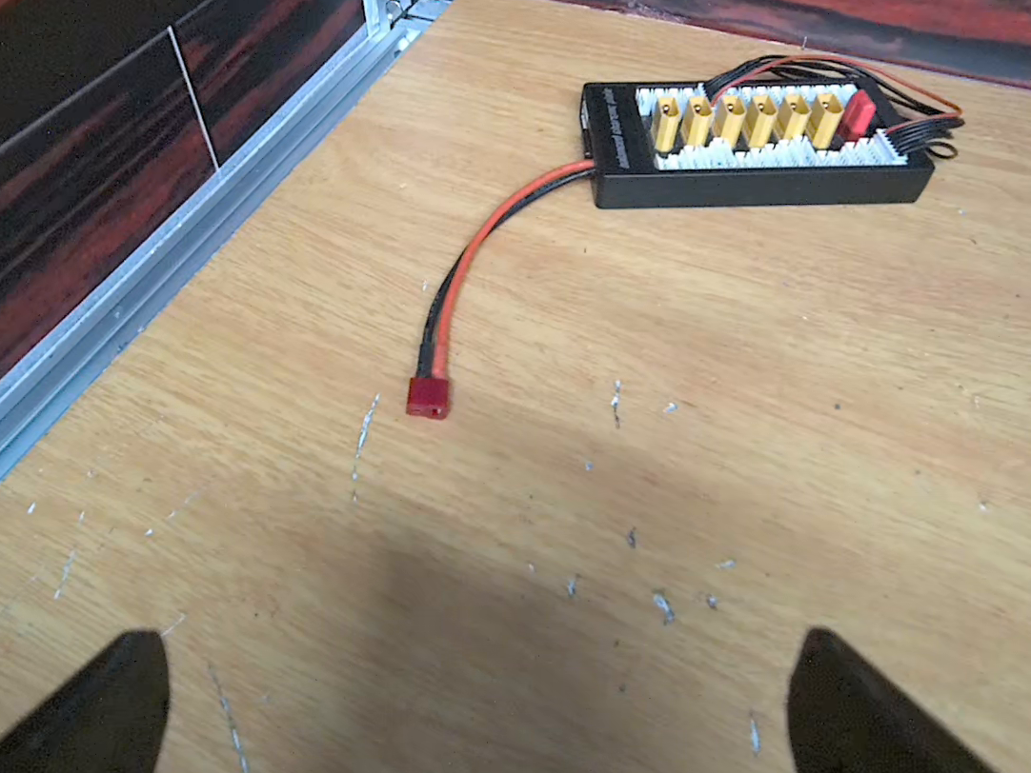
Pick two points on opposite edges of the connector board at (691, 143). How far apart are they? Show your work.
True size ≈ 13.1 cm
Endpoints: (585, 146), (885, 138)
Apparent size = √((885 - 585)² + (146 - 138)²) = 300 px
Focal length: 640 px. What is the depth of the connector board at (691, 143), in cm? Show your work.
Depth = focal length × true size / apparent size = 640 × 13.1 / 300 = 27.9 cm
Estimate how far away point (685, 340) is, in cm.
23.5
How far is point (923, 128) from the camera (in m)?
0.284
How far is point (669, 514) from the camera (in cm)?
19.4
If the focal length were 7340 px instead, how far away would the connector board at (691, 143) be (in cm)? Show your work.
Depth = focal length × true size / apparent size = 7340 × 13.1 / 300 = 320.5 cm
